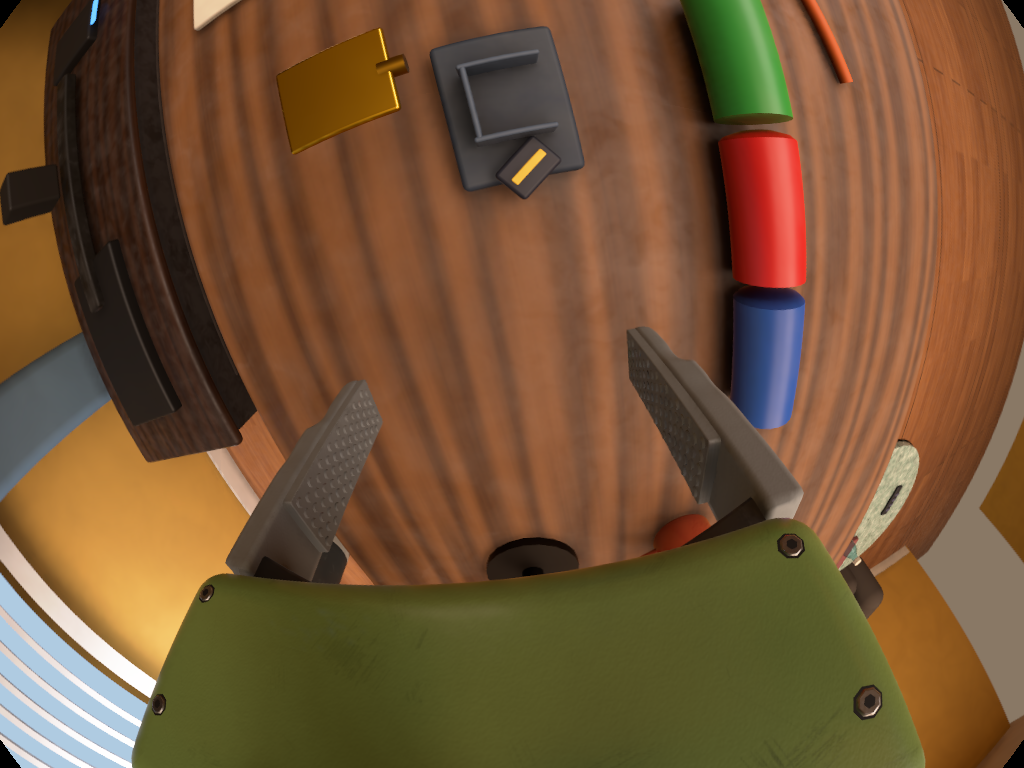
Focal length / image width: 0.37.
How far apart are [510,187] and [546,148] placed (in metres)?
0.04

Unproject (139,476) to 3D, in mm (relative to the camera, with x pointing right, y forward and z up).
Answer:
(-1370, 864, -340)

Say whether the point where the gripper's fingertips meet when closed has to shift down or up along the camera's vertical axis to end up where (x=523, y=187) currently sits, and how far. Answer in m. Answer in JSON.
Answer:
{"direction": "up", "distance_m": 0.130}

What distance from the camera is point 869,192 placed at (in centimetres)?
23.1

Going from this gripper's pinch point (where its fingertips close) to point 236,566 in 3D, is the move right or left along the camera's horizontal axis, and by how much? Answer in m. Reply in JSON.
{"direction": "left", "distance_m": 0.059}

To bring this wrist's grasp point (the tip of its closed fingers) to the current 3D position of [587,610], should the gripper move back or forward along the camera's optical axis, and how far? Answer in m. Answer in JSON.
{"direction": "back", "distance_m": 0.108}

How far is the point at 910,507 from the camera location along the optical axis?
1.83m

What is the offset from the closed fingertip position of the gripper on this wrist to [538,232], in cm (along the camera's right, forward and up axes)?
(2.6, 12.5, 11.4)

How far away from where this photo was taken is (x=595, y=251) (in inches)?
10.95

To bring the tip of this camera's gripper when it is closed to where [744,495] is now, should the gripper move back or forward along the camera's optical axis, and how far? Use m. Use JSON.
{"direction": "back", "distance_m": 0.080}

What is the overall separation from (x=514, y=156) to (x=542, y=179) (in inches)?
0.98

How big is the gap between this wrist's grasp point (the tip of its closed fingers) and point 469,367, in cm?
18.0

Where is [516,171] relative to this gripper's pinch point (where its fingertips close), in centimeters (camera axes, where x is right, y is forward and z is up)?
(0.9, 7.8, 14.0)

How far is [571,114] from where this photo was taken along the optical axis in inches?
8.46

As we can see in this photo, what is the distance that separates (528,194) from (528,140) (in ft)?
0.13

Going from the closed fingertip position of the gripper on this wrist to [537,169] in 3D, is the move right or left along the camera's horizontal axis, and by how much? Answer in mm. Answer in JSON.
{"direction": "right", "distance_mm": 23}

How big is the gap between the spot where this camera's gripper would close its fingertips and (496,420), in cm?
20.5

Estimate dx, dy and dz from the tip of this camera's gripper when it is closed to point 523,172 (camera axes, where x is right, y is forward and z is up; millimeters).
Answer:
(14, 76, 138)

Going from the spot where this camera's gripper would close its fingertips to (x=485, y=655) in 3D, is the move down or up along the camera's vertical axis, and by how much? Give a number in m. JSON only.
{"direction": "down", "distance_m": 0.033}

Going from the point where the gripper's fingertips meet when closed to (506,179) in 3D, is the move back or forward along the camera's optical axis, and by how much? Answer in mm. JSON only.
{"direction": "forward", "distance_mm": 81}
